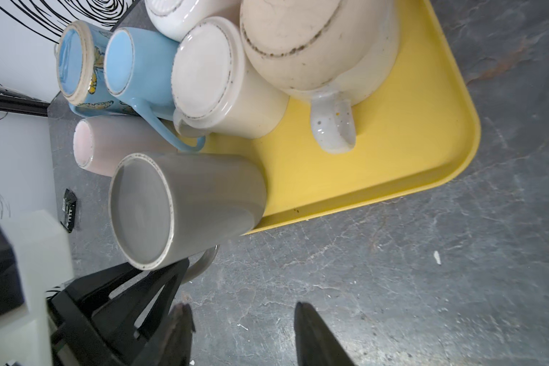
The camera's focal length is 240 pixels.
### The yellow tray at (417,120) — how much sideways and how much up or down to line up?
129 millimetres right and 43 millimetres up.

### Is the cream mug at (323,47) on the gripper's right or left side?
Right.

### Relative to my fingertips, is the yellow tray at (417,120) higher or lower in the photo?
Higher.

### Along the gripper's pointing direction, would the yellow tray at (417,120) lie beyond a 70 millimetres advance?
Yep.

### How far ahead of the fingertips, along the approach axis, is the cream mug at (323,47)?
79 millimetres.

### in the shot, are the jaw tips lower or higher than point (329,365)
Higher.

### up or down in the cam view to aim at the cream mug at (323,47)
Up.

